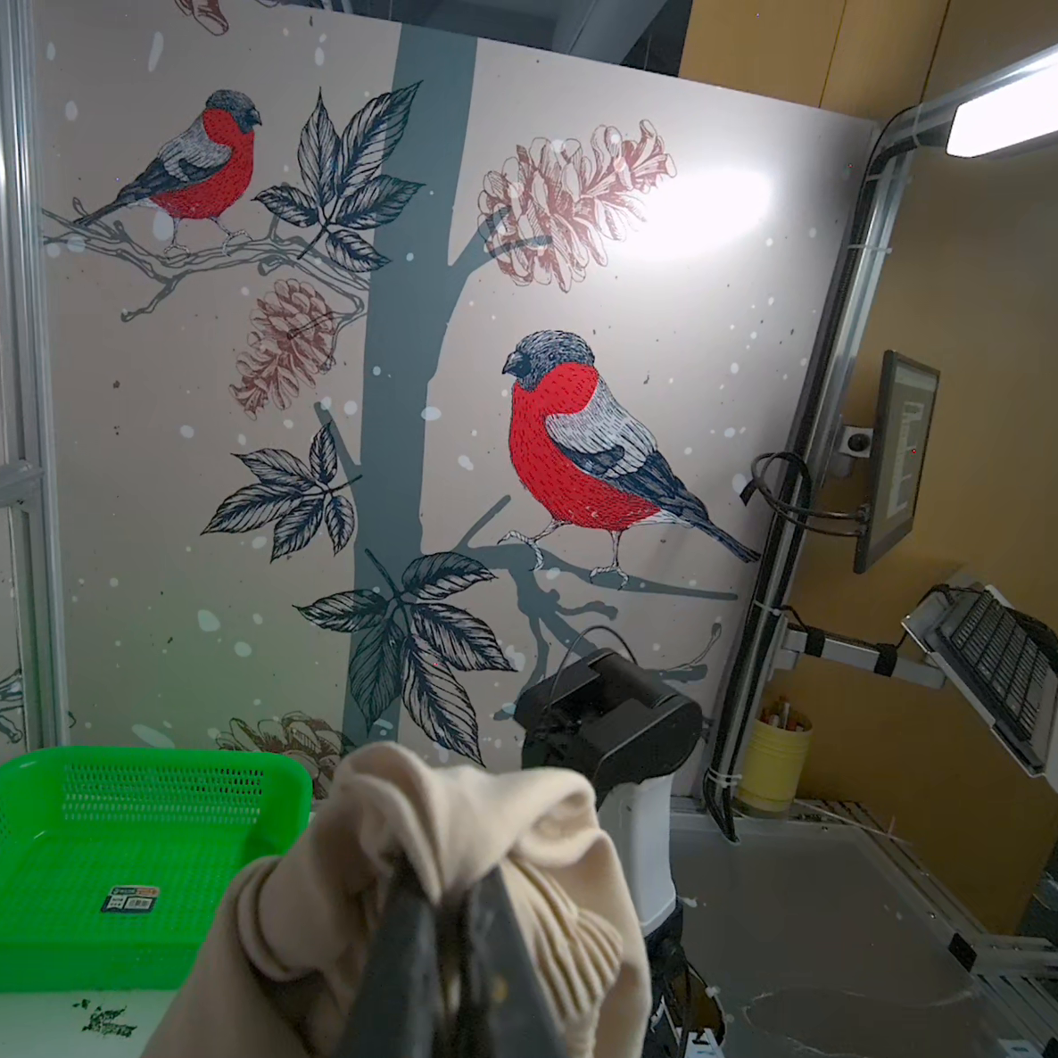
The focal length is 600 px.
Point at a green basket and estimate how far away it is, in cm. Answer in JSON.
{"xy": [79, 822], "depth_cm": 76.9}
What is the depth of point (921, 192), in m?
0.793
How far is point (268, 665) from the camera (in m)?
0.873
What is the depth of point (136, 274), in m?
0.720
